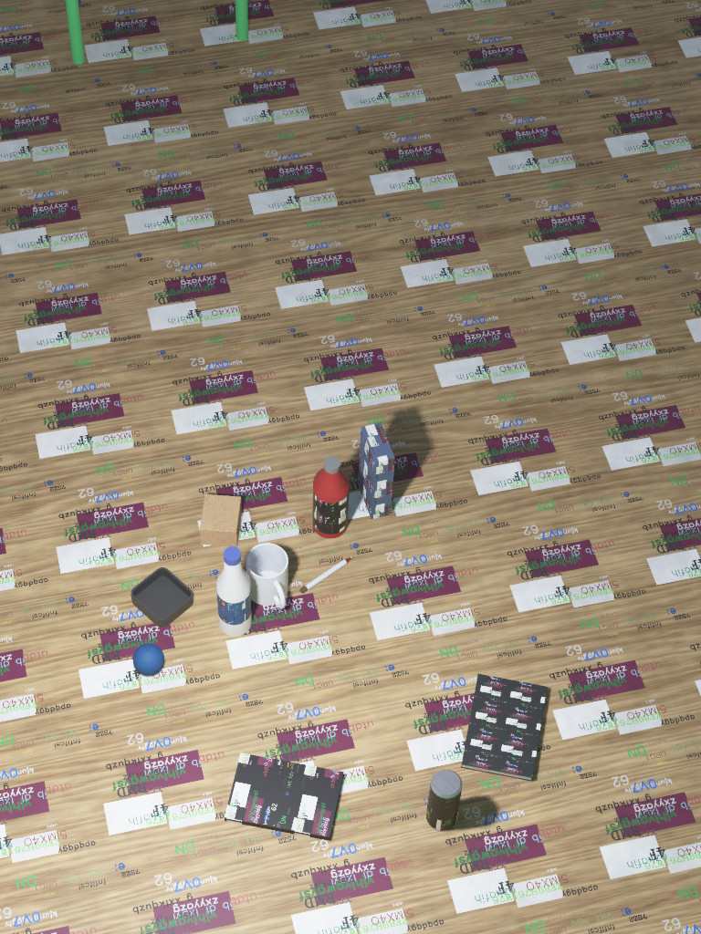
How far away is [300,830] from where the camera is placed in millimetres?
3233

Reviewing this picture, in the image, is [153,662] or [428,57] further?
[428,57]

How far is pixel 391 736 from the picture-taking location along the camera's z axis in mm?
3356

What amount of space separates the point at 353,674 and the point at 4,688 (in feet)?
2.047

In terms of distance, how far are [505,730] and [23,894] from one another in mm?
874

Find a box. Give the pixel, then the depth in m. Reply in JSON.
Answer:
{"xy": [376, 471], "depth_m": 3.495}

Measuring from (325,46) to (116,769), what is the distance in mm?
1876

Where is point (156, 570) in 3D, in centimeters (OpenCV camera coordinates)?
(-35.8, 19.1, 351.1)

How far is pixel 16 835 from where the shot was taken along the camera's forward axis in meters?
3.227

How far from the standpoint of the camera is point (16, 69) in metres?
4.309

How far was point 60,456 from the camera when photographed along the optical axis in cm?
368.8

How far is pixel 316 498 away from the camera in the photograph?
11.519ft

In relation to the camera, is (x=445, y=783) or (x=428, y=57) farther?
(x=428, y=57)

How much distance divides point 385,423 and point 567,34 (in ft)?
4.007

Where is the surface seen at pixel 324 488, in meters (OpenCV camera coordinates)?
(-0.048, 0.039, 3.477)

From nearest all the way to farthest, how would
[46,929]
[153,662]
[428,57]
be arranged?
[46,929] → [153,662] → [428,57]

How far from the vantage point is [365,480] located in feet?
11.773

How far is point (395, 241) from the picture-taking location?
4038 mm

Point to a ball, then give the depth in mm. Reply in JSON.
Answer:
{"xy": [148, 658], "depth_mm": 3372}
